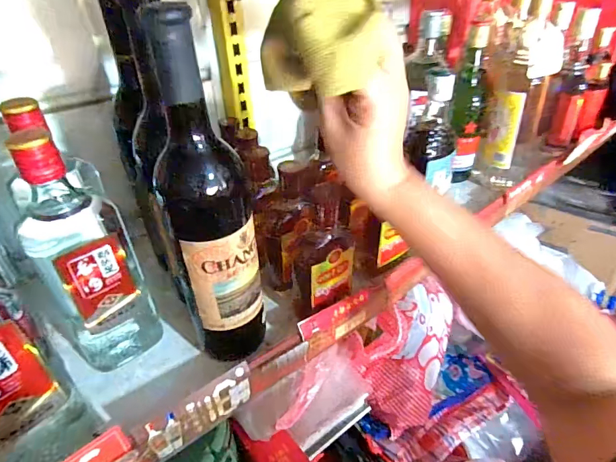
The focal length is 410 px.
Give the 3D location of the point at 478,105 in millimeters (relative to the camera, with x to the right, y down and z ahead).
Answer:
(266, -195, 620)

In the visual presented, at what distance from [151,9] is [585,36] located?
70.2cm

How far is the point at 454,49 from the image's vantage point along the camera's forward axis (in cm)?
71.8

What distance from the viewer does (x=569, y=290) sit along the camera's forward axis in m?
0.283

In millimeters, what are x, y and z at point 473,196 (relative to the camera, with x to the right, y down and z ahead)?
(278, -58, 670)

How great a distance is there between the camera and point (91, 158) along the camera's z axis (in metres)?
0.521

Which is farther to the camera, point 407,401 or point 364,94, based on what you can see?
point 407,401

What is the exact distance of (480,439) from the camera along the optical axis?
0.951 metres

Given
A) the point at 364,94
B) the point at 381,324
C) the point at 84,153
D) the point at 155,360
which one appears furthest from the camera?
the point at 381,324

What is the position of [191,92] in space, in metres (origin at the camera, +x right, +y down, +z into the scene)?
(-0.080, -0.096, 0.287)

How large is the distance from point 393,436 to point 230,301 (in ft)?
1.599

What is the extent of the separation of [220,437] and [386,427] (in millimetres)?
352

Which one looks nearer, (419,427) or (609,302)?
(419,427)

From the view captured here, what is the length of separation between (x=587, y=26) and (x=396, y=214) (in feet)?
1.949

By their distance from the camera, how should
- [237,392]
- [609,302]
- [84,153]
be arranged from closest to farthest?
1. [237,392]
2. [84,153]
3. [609,302]

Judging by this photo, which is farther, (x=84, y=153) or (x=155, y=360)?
(x=84, y=153)

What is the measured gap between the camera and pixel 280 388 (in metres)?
0.494

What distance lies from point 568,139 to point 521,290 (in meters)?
0.589

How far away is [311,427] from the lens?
56.0 centimetres

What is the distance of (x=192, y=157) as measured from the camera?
310 millimetres

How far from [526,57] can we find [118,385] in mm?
633

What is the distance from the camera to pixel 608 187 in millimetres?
886

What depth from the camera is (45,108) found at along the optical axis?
1.550 ft
